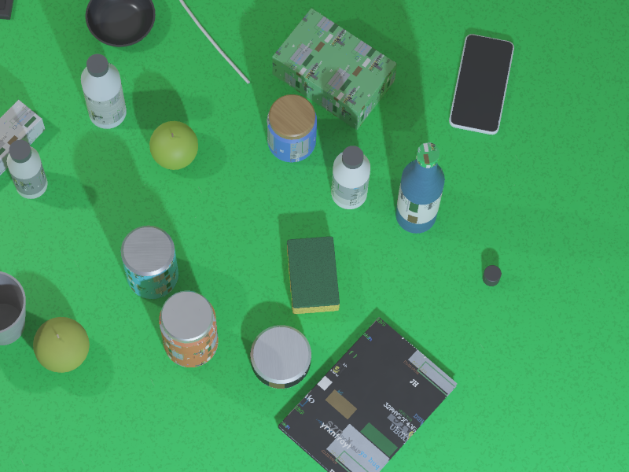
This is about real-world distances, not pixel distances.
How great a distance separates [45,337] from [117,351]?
0.116 m

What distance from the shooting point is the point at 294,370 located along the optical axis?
8.257 ft

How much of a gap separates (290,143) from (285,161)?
0.070m

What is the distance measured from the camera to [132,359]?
8.380ft

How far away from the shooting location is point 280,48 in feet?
8.713

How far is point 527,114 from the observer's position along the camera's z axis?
106.13 inches

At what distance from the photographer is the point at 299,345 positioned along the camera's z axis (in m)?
2.529

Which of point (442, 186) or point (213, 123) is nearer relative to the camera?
point (442, 186)

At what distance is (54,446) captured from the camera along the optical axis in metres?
2.509

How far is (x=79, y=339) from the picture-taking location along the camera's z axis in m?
2.498

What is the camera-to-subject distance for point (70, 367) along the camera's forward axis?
2505mm

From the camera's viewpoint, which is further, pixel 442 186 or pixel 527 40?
pixel 527 40

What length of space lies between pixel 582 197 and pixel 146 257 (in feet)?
2.127

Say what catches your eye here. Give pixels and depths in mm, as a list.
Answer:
- phone [481,84]: 2702 mm
- bowl [120,20]: 2731 mm

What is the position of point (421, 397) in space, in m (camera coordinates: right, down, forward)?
(0.149, 0.225, 2.528)

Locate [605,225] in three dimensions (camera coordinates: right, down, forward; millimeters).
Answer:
(424, -15, 2637)

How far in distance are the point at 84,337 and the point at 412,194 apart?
0.495 meters
